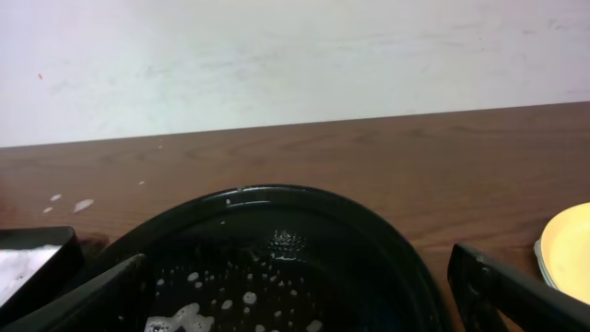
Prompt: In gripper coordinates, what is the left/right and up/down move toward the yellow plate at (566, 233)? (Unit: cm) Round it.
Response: 26 right, 11 down

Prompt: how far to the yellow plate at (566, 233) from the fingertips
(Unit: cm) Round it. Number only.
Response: 32

